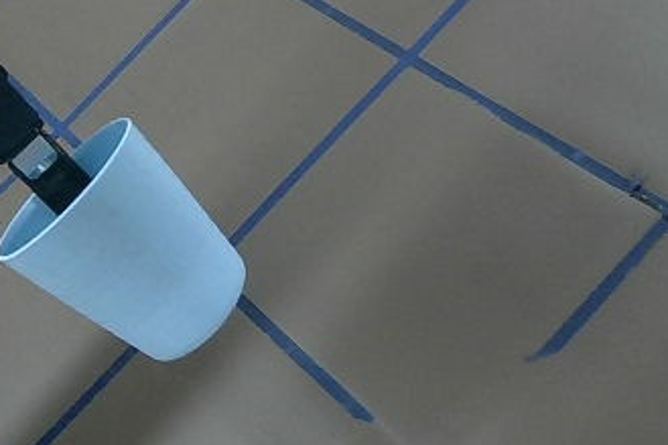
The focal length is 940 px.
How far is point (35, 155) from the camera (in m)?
0.420
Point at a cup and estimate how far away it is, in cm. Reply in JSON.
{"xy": [130, 255], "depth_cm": 42.4}
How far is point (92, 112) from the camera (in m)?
0.894
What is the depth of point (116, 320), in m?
0.444
